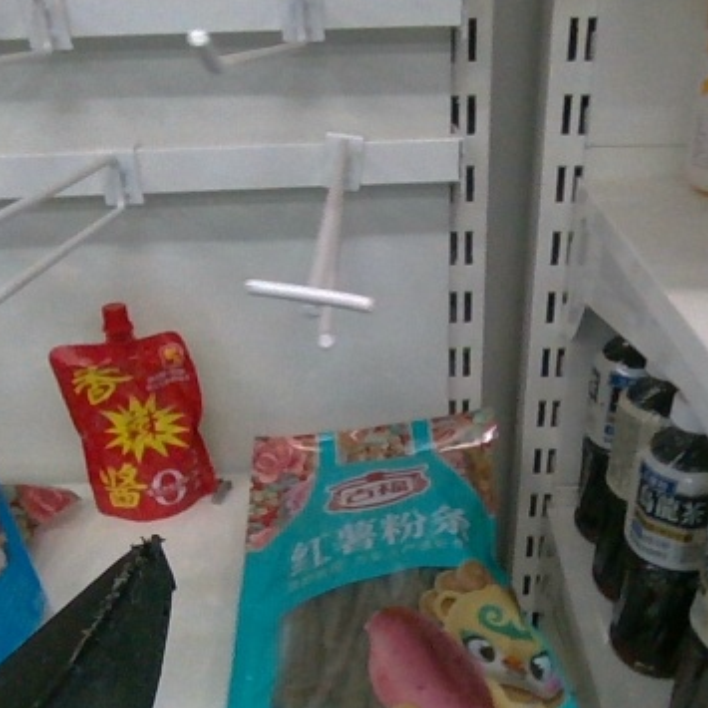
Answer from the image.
### Is the teal sweet-potato noodle bag at (405, 679) to your left, gripper-wise? Yes or no?
Yes.

### Compute the up-down displacement of the teal sweet-potato noodle bag at (405, 679) from the gripper's pointing axis in the gripper frame. Measure in inches. Tell me briefly.
11 inches down in the wrist view.

### How far forward must the end effector still travel before its fingertips come level with the teal sweet-potato noodle bag at (405, 679) (inches)? Tell me briefly.
Roughly 9 inches ahead of the tips.

